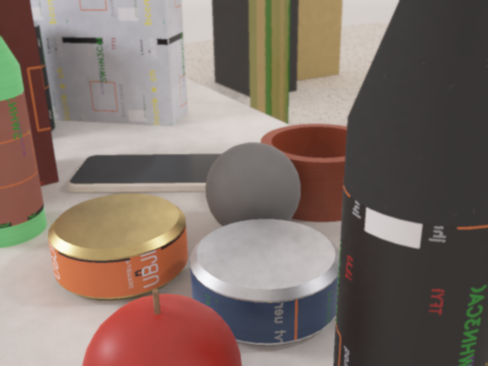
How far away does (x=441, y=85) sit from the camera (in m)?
0.158

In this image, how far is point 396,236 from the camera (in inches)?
6.85

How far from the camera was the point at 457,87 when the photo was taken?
157mm

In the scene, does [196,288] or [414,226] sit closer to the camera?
[414,226]

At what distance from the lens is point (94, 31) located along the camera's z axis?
62.4cm

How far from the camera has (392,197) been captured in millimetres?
171

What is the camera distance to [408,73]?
16.3 cm

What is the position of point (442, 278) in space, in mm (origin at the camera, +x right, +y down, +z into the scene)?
(61, 30, 174)

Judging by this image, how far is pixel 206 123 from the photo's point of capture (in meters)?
0.654

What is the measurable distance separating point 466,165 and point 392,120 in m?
0.024

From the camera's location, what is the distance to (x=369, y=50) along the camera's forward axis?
4814mm

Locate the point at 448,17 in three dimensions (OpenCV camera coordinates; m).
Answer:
(0.057, -0.046, 0.156)

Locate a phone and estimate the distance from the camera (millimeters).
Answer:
(142, 173), 494 millimeters

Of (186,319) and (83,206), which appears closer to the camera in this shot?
(186,319)

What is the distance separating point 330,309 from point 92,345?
131mm

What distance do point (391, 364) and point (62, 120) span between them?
1.874 ft

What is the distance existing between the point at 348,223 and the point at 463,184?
4.4 centimetres

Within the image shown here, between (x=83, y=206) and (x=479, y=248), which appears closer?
(x=479, y=248)
